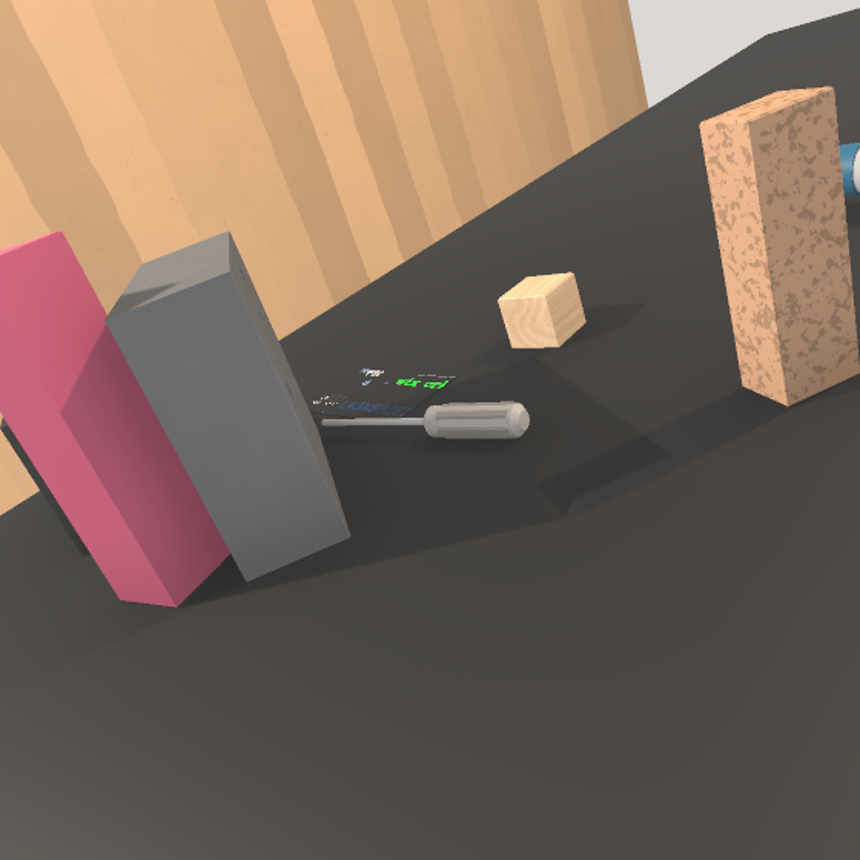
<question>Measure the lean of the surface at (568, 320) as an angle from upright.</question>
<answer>0 degrees</answer>
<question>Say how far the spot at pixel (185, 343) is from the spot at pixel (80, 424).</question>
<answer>4.9 centimeters</answer>
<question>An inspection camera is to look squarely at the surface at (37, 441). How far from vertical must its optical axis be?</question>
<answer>90 degrees</answer>
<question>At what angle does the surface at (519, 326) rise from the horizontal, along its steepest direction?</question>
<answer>90 degrees</answer>
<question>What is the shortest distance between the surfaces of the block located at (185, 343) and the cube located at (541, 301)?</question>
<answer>11.9 centimeters</answer>
